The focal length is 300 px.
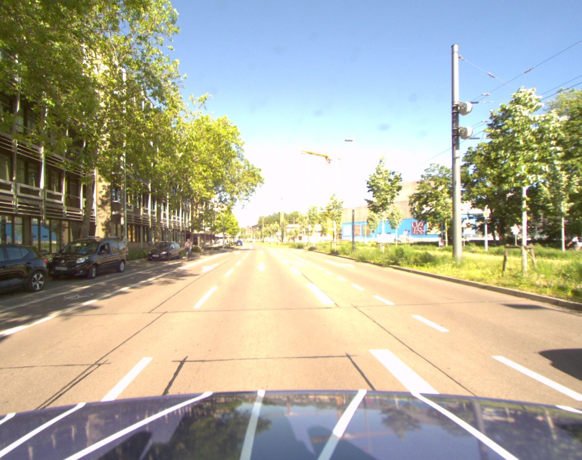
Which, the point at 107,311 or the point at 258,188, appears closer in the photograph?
the point at 107,311

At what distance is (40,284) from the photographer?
362 inches

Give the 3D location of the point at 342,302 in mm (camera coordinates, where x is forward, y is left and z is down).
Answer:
(7764, -1260, 1873)

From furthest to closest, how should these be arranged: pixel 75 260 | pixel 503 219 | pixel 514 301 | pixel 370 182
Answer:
pixel 503 219 → pixel 370 182 → pixel 75 260 → pixel 514 301

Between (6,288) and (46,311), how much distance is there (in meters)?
2.12

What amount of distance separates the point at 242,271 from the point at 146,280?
4.64 m

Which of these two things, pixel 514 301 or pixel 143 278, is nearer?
pixel 514 301

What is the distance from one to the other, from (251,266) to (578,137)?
1475 inches

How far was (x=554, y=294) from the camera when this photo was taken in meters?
7.51

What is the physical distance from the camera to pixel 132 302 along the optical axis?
314 inches

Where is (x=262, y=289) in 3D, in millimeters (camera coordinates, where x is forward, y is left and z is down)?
(9820, 979, 1976)

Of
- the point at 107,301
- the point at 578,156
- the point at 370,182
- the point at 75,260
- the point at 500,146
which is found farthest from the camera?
the point at 578,156

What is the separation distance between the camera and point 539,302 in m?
7.13

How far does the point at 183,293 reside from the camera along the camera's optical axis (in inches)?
363

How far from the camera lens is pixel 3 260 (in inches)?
313

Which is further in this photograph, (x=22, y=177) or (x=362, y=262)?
(x=22, y=177)

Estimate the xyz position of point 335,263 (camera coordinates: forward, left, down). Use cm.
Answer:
(1879, -266, 210)

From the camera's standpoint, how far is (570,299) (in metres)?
7.25

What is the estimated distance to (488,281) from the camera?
32.1ft

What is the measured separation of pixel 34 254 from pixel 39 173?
15.6 m

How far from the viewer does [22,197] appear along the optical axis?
60.7 ft

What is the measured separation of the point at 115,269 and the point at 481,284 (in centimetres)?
1504

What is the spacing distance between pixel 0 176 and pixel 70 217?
268 inches
